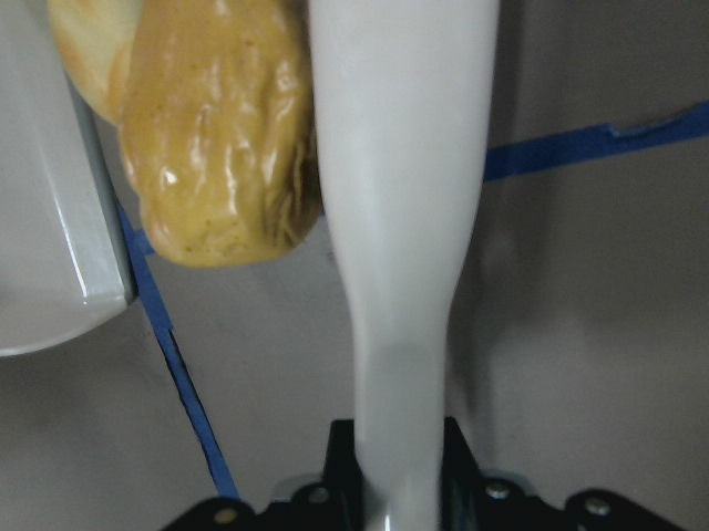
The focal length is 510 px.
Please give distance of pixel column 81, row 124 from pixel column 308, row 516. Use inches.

6 inches

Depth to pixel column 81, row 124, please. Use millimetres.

184 millimetres

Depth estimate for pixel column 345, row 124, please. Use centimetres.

12 centimetres

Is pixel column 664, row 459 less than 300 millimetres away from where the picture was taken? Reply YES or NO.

YES

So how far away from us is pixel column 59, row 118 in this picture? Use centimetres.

18 centimetres

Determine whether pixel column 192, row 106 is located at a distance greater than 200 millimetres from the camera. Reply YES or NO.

NO

